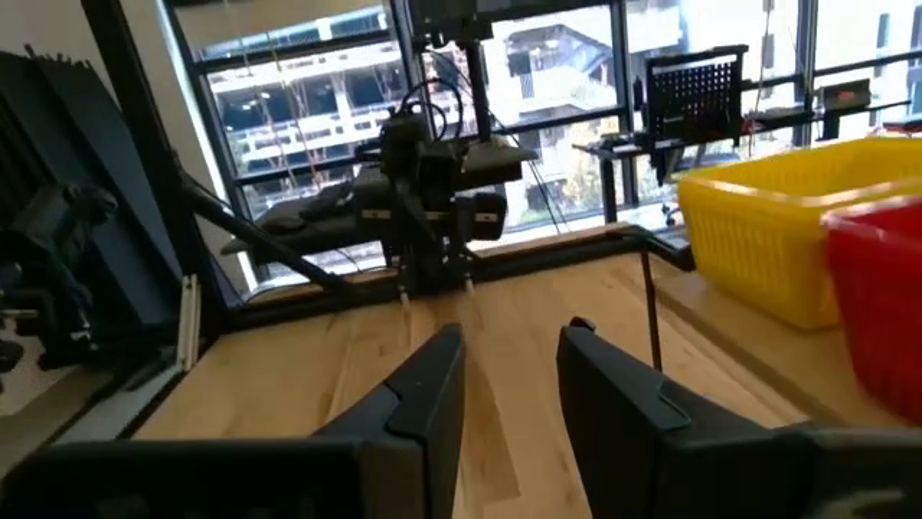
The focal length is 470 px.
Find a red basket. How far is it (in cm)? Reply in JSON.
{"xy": [875, 229], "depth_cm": 16.9}
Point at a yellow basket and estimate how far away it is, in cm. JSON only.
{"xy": [754, 203], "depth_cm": 24.2}
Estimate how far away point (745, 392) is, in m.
0.42
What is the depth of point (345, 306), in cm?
77.2
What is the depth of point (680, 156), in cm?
241.2
